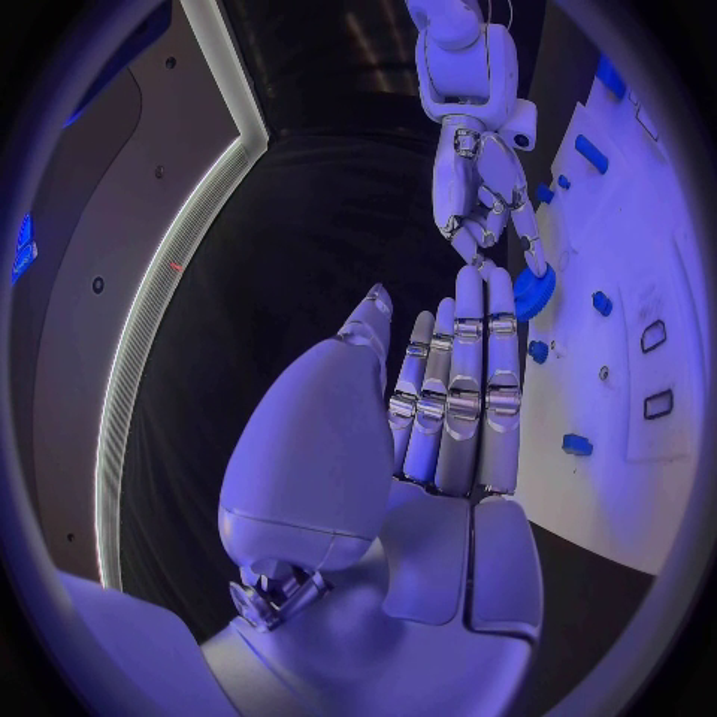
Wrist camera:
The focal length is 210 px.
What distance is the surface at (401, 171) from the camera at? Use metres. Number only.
0.820
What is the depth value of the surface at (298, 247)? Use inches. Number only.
29.6
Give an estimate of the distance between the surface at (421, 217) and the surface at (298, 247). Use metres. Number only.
0.514
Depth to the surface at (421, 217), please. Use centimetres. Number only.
71.9
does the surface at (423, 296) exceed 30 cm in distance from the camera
Yes
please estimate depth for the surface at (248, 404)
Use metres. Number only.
0.603
